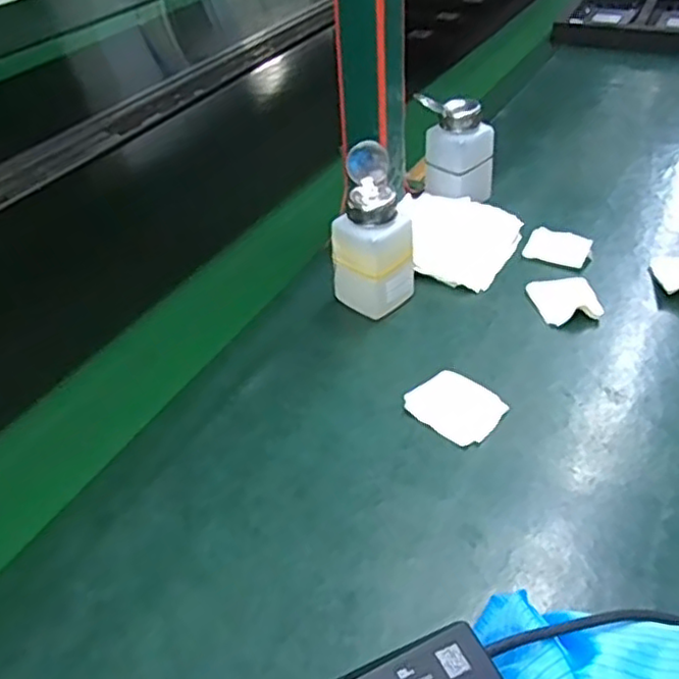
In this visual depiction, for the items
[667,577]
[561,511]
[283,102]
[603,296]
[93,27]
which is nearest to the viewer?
[667,577]

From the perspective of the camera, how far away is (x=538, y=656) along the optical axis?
289 millimetres

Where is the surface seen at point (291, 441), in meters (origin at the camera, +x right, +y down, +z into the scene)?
(-0.033, 0.071, 0.473)

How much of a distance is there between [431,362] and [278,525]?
178 millimetres

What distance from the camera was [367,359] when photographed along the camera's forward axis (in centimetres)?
53.3

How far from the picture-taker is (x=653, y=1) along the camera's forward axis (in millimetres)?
1105

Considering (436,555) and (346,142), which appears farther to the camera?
(346,142)

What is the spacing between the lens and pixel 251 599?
38.8cm

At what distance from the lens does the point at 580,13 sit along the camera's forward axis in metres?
1.075

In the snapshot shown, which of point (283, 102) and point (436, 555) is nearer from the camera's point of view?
point (436, 555)

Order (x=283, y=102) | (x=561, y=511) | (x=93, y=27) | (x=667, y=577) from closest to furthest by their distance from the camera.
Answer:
1. (x=667, y=577)
2. (x=561, y=511)
3. (x=283, y=102)
4. (x=93, y=27)

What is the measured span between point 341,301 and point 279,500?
0.677ft

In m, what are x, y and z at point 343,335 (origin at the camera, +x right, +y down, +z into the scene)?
(0.003, -0.003, 0.556)

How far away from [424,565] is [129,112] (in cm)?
78.5

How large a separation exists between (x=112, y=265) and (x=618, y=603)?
2.392 feet

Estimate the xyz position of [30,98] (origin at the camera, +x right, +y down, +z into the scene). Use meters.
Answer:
(-0.947, -0.738, 2.102)

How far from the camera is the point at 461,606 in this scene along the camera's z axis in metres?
0.375

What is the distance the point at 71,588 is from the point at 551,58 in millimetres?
924

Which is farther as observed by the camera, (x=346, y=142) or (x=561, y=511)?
(x=346, y=142)

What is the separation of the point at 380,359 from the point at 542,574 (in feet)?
0.669

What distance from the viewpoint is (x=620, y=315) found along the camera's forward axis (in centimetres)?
55.5

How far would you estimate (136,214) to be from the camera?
922 millimetres

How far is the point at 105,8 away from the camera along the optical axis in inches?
80.72
